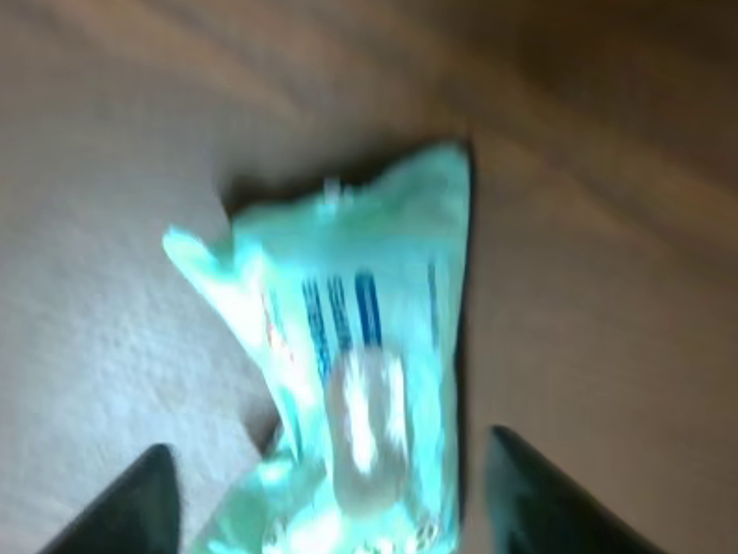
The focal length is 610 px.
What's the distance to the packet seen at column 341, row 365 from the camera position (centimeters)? 14.0 centimeters.
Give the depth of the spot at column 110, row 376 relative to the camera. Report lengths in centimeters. 18.2 centimeters.
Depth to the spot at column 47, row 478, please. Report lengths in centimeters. 19.1 centimeters.
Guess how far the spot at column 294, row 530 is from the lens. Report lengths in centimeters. 15.8 centimeters.
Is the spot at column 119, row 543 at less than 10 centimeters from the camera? Yes.
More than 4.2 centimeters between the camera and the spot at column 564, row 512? Yes.
